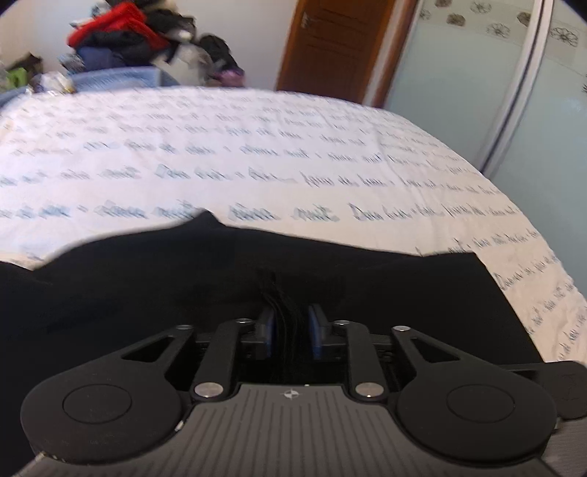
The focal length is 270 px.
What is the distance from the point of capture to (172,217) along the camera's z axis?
0.683ft

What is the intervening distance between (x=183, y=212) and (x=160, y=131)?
7.10 inches

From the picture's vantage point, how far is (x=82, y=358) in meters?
0.110

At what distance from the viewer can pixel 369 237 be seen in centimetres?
25.1

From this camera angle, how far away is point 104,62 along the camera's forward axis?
103.3 centimetres

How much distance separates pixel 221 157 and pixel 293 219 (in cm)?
12.1

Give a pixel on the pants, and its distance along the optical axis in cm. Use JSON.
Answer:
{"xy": [147, 286], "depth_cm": 14.8}

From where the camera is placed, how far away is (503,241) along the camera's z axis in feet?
1.069

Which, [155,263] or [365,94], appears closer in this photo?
[155,263]

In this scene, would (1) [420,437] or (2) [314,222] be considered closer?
(1) [420,437]

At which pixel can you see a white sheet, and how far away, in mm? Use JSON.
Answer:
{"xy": [257, 147], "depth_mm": 330}

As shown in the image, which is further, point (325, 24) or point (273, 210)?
point (325, 24)

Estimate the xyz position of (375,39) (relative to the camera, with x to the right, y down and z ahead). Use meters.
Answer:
(0.786, -1.944, 1.939)

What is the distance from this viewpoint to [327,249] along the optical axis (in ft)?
0.650

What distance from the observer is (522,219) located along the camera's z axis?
0.408 meters

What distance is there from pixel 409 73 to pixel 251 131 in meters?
1.331

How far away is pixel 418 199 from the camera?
0.338 metres

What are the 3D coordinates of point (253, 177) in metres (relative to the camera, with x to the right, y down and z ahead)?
(-0.038, -0.074, 0.279)

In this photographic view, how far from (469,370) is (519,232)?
472 mm
